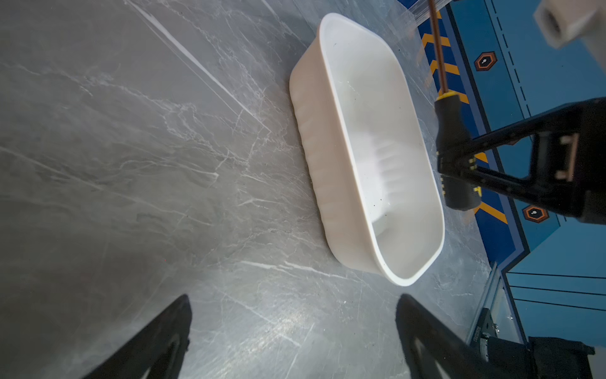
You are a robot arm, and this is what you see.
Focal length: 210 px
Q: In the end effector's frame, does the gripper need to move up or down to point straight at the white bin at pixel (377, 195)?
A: Down
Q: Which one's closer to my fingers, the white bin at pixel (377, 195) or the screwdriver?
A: The screwdriver
